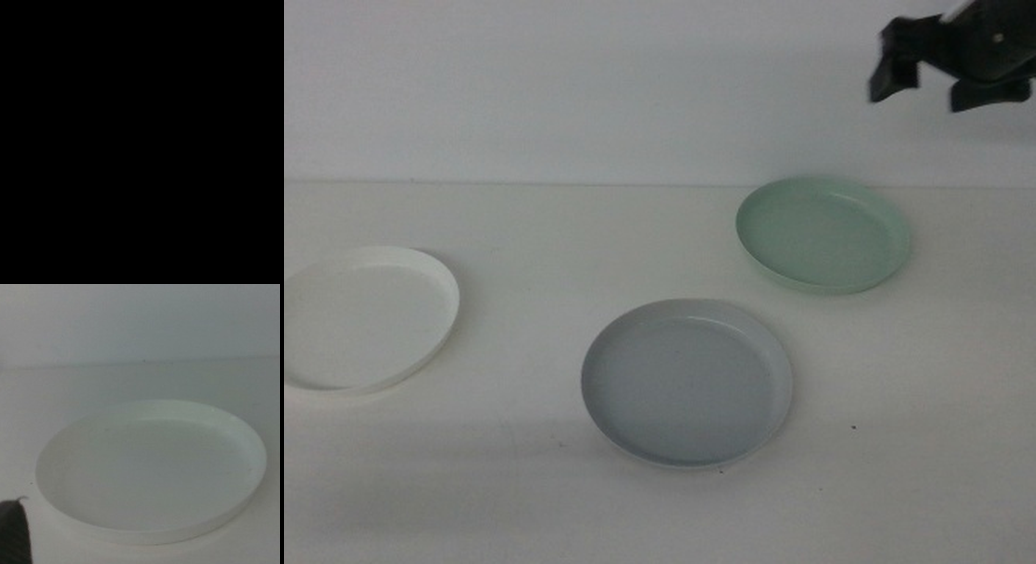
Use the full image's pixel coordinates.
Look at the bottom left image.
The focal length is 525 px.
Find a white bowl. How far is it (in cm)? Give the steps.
Position in the image: (151, 469)
Edge pixels: (36, 472), (264, 472)
Apparent size = 264 − 36 = 228 px
Real size ≈ 17.7 cm
Depth = focal length × real size / apparent size = 525 × 17.7 / 228 = 40.8 cm
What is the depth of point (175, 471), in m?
0.428
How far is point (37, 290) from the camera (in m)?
0.586
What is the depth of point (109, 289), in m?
0.587
